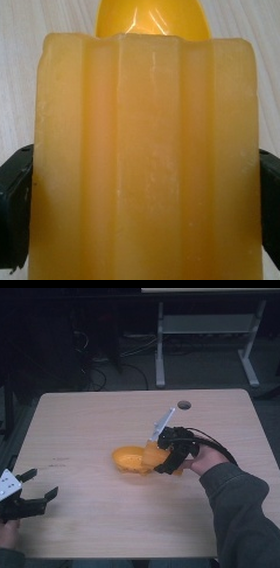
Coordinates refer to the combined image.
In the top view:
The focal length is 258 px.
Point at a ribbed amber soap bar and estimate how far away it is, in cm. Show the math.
Pixel: (145, 156)
Endpoints: (33, 156), (258, 156)
Size in pixels = 258 − 33 = 225 px
Actual size ≈ 6.6 cm
Depth = focal length × actual size ÷ size in pixels = 258 × 6.6 ÷ 225 = 7.6 cm
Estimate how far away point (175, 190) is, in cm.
7.3
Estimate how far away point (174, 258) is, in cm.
7.1
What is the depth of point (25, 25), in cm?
21.9
